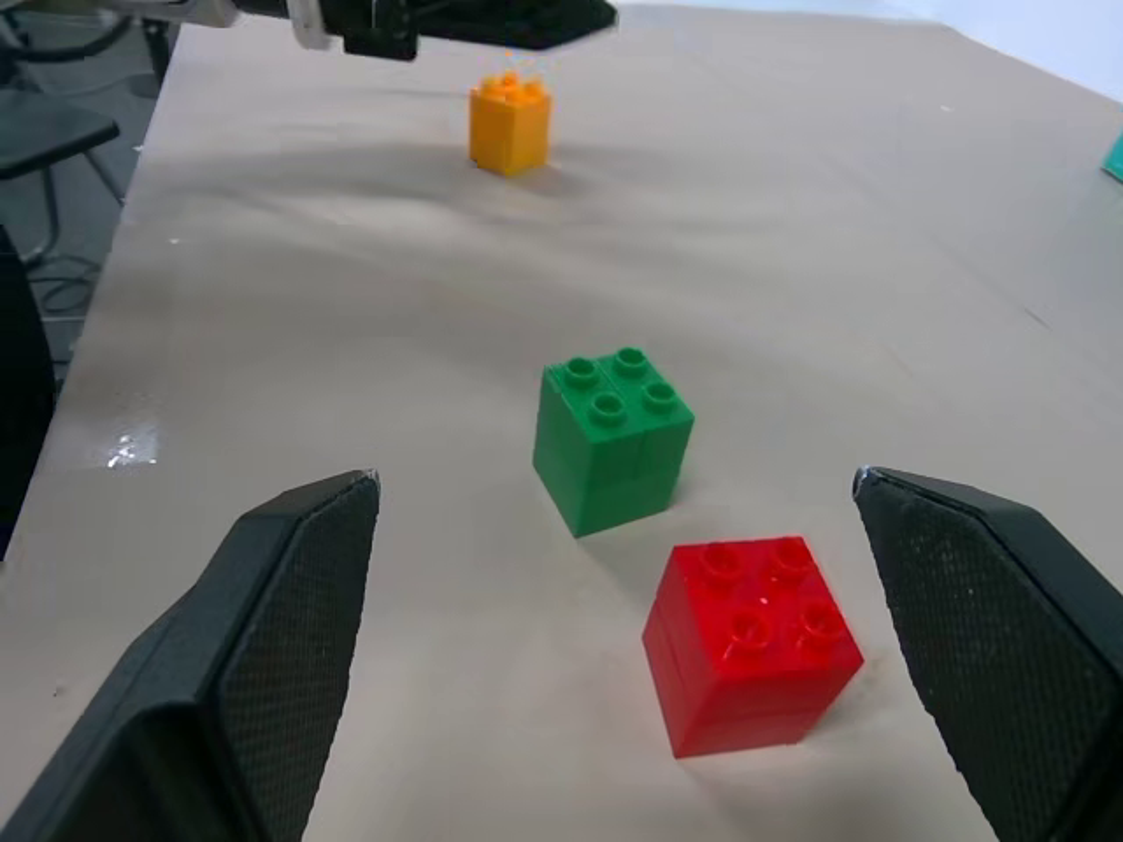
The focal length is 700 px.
[request] Does the orange cube seen at (509, 123) have a width larger than 10 centimetres? Write 1 for yes and 0 for no.
[reply] 0
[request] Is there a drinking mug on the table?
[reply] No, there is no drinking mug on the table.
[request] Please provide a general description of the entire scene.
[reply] Several toy building blocks, including red, green and orange ones, rest on a pale tabletop. Two dark gripper fingers extend into view from the lower left and right, and another dark device reaches over the table near the top. Part of a teal object is visible at the right edge, and a dark seat stands beyond the table on the left.
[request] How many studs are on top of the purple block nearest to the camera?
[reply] The block nearest to the camera is red rather than purple, and it has four studs on top.
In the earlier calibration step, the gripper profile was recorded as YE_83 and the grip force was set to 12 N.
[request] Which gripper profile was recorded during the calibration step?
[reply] Gripper profile YE_83
